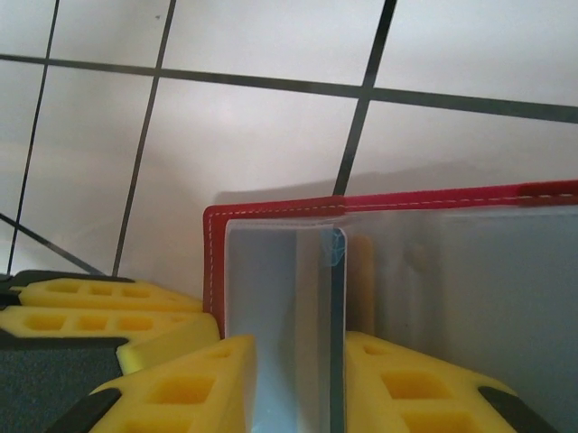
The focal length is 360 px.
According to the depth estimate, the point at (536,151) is 8.8cm from the camera.
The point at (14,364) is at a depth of 8.2cm.
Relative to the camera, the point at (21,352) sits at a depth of 8.2cm.
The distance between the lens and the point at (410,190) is 10.3cm.
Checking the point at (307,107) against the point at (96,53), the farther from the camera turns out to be the point at (96,53).
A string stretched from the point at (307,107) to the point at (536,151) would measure 6.8cm.
